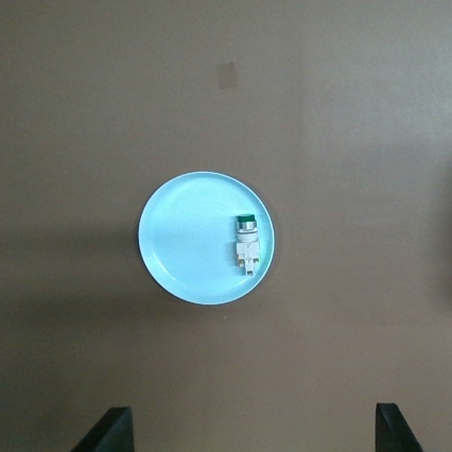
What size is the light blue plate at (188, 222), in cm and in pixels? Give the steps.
Real size ≈ 18.6 cm
Edges: (138, 238), (274, 238)
Apparent size = 274 - 138 = 136 px
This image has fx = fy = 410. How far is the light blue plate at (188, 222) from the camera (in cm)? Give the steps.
Depth = focal length × real size / apparent size = 410 × 18.6 / 136 = 56.1 cm
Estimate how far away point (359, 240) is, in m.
0.576
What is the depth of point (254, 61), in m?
0.519
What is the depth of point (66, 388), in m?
0.633
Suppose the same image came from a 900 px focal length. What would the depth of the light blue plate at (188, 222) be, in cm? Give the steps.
Depth = focal length × real size / apparent size = 900 × 18.6 / 136 = 123.1 cm
